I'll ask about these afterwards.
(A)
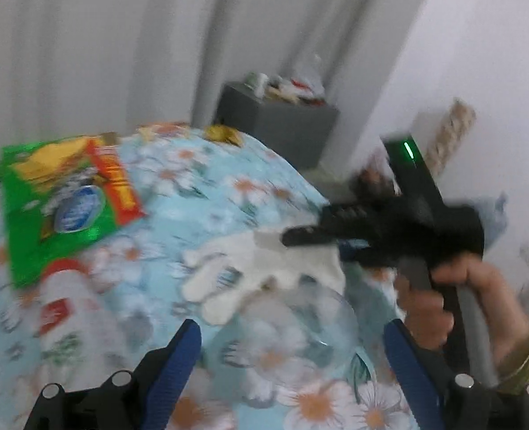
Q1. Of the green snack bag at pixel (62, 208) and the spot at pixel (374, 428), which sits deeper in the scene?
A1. The green snack bag at pixel (62, 208) is deeper.

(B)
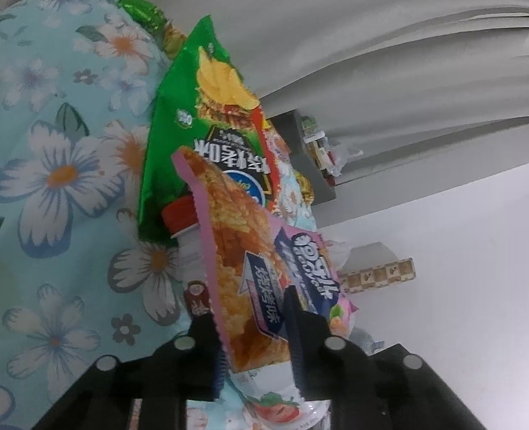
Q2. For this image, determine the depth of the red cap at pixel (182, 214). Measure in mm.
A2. It's roughly 148 mm from the lens.

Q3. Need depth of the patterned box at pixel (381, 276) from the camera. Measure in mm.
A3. The patterned box at pixel (381, 276) sits about 1675 mm away.

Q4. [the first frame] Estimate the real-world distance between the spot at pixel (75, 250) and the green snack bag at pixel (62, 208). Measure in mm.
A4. That's roughly 56 mm.

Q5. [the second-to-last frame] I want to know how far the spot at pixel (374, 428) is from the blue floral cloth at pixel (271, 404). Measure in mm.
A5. Around 87 mm.

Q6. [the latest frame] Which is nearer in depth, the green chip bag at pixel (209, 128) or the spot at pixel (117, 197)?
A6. Pretty sure it's the spot at pixel (117, 197).

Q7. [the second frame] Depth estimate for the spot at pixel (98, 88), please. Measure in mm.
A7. Depth: 138 mm.

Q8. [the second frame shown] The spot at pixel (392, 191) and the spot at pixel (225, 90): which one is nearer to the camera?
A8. The spot at pixel (225, 90) is in front.

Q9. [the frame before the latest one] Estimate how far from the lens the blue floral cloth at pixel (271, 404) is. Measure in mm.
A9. Roughly 157 mm from the viewpoint.

